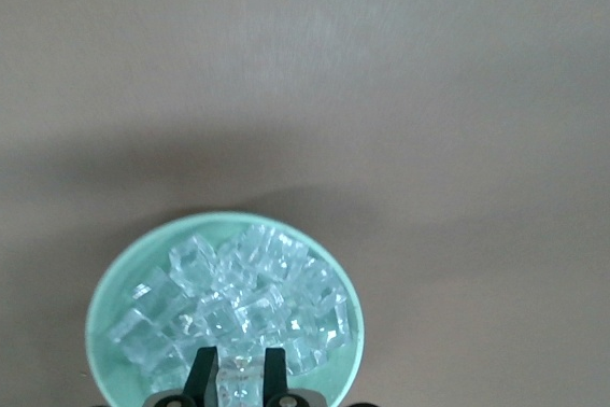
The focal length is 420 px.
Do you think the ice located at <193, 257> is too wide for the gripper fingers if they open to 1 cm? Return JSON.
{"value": true}

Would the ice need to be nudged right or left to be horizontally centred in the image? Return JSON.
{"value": "right"}

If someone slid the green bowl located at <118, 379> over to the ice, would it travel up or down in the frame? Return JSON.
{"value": "up"}

